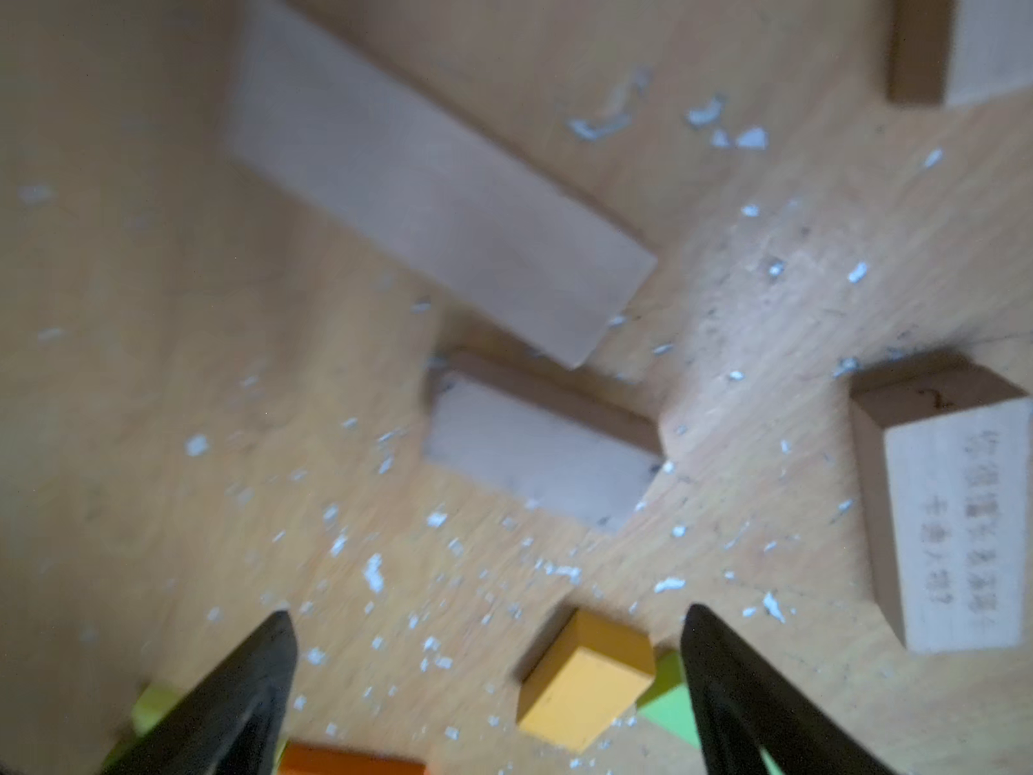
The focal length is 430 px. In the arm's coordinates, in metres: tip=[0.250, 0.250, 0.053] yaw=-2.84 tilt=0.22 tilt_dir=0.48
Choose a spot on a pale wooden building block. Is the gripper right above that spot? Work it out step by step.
Pale wooden building block: at (943, 429)
Spot straight below the gripper: (513, 482)
Gap right in the image ~ 0.091 m
Gap up in the image ~ 0.039 m
Image right, in the arm's axes = (cos(yaw), sin(yaw)) = (cos(-2.84), sin(-2.84)) = (-0.955, -0.297)
Image up, in the arm's axes = (-sin(yaw), cos(yaw)) = (0.297, -0.955)
Move = gap right * image right + gap up * image up = 0.091 * (-0.955, -0.297) + 0.039 * (0.297, -0.955) = (-0.075, -0.064) m
New position = tip + move = (0.250, 0.250) + (-0.075, -0.064) = (0.175, 0.186) m
Length of the move = sqrt((-0.075)**2 + (-0.064)**2) = 0.099 m
Lined up (within 0.02 m)? 0.099 >= 0.02, so no
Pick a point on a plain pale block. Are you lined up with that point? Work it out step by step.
Plain pale block: at (551, 447)
Spot straight below the gripper: (513, 482)
Gap right in the image ~ 0.011 m
Gap up in the image ~ 0.023 m
Image right, in the arm's axes = (cos(yaw), sin(yaw)) = (cos(-2.84), sin(-2.84)) = (-0.955, -0.297)
Image up, in the arm's axes = (-sin(yaw), cos(yaw)) = (0.297, -0.955)
Move = gap right * image right + gap up * image up = 0.011 * (-0.955, -0.297) + 0.023 * (0.297, -0.955) = (-0.004, -0.025) m
New position = tip + move = (0.250, 0.250) + (-0.004, -0.025) = (0.246, 0.225) m
Length of the move = sqrt((-0.004)**2 + (-0.025)**2) = 0.025 m
Lined up (within 0.02 m)? 0.025 >= 0.02, so no
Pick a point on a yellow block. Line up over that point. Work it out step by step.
Yellow block: at (594, 671)
Spot straight below the gripper: (513, 482)
Gap right in the image ~ 0.033 m
Gap up in the image ~ -0.059 m
Image right, in the arm's axes = (cos(yaw), sin(yaw)) = (cos(-2.84), sin(-2.84)) = (-0.955, -0.297)
Image up, in the arm's axes = (-sin(yaw), cos(yaw)) = (0.297, -0.955)
Move = gap right * image right + gap up * image up = 0.033 * (-0.955, -0.297) + (-0.059) * (0.297, -0.955) = (-0.049, 0.047) m
New position = tip + move = (0.250, 0.250) + (-0.049, 0.047) = (0.201, 0.297) m
Length of the move = sqrt((-0.049)**2 + 0.047**2) = 0.068 m
Lined up before the move (within 0.02 m)? 0.068 >= 0.02, so no
